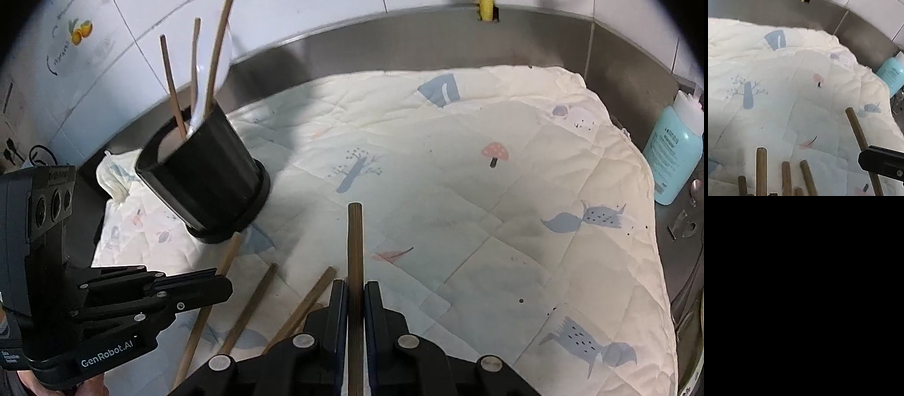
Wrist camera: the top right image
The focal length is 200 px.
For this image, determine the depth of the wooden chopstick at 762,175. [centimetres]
12.0 centimetres
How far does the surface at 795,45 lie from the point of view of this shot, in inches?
14.7 inches
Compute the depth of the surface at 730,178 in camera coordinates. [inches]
6.0 inches
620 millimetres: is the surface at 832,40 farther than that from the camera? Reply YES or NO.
NO
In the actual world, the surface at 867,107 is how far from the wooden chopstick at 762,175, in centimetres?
28.0 centimetres
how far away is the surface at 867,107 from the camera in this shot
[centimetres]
35.8 centimetres
